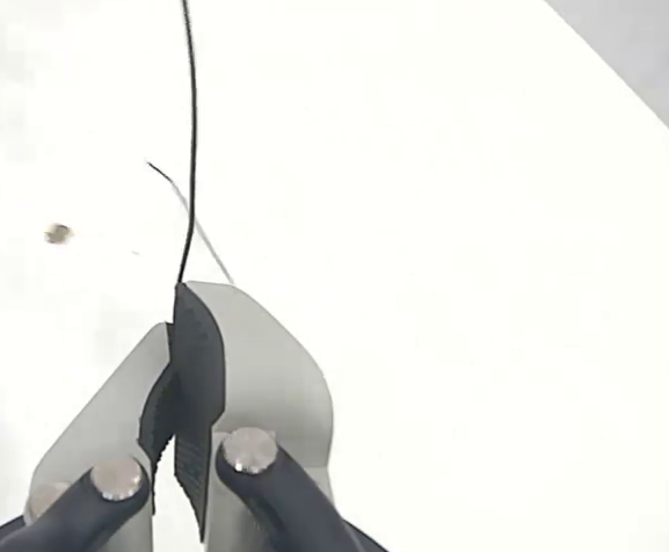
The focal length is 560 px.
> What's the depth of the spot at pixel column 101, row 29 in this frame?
31.7 cm.
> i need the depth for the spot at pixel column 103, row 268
28.6 cm.
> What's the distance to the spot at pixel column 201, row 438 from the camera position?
9.2 cm.
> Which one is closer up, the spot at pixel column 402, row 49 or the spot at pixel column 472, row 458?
The spot at pixel column 472, row 458.
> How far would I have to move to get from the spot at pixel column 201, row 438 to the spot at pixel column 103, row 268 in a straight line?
22.1 cm.
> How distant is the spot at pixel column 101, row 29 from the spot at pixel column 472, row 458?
32.9 cm.
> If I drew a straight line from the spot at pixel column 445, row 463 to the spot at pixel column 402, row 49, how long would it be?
25.7 cm.
